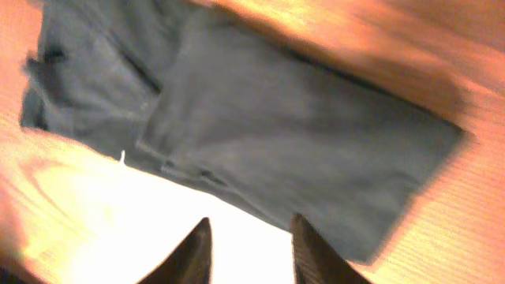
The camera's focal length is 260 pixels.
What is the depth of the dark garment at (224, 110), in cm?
22.6
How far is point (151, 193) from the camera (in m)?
0.251
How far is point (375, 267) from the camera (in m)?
0.204
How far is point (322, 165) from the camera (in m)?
0.197
